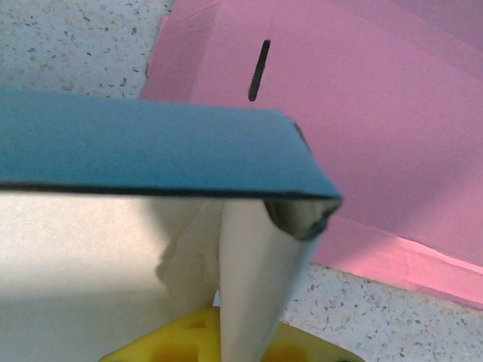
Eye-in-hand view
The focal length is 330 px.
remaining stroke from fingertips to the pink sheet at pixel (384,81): 14 centimeters.
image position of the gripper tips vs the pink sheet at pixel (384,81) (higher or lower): Lower.
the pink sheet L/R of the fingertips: Right.
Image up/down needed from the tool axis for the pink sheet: Up.
